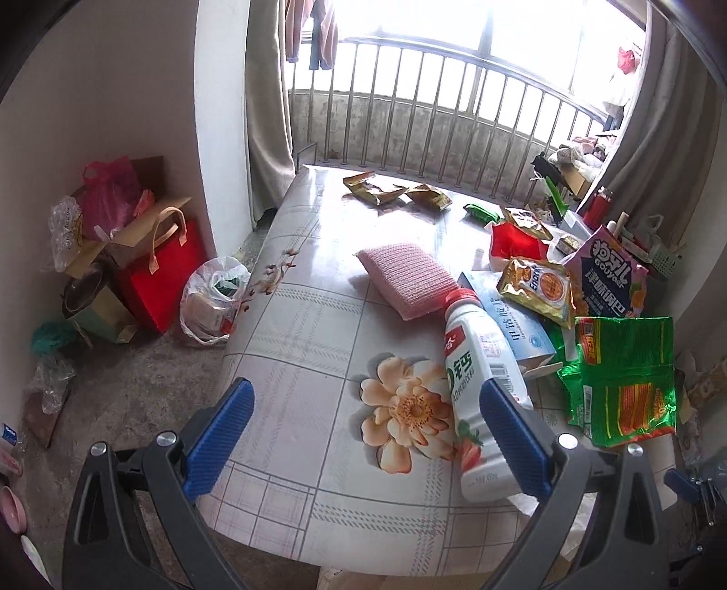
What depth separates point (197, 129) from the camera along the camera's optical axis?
1.979 feet

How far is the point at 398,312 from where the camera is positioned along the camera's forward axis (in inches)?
11.01

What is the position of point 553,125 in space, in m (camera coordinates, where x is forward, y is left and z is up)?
(1.368, -1.393, 1.326)

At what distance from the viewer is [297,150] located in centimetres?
185.1

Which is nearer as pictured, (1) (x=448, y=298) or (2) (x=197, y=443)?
(2) (x=197, y=443)

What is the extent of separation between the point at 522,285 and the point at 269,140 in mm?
1141

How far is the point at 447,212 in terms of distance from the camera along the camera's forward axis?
49.7 centimetres

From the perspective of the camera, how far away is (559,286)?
0.285 m

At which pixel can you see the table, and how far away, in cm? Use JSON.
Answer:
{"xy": [291, 344], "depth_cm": 25.4}

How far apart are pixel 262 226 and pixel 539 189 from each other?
2.036 metres

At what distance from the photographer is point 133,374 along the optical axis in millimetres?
653

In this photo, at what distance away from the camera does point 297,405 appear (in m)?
0.215

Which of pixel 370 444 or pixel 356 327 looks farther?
pixel 356 327

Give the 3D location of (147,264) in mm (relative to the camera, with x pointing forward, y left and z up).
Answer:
(649, 653, 124)

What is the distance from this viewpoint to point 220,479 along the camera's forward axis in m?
0.159

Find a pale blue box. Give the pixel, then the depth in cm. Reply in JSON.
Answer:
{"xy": [513, 322], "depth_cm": 26.5}

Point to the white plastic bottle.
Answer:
(477, 386)

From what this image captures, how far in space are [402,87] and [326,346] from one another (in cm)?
201.4

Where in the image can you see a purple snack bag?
(607, 277)

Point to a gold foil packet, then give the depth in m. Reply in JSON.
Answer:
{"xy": [538, 288], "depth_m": 0.283}

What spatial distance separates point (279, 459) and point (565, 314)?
0.327 meters
